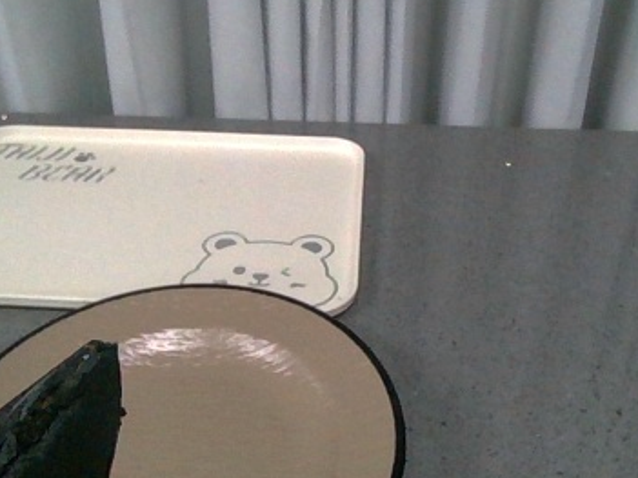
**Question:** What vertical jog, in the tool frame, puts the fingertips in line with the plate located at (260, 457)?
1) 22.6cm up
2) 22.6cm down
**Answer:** 2

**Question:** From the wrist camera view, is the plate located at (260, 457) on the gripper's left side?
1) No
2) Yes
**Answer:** 2

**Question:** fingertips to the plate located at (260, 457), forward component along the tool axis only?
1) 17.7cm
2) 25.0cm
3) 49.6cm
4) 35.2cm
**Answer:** 1

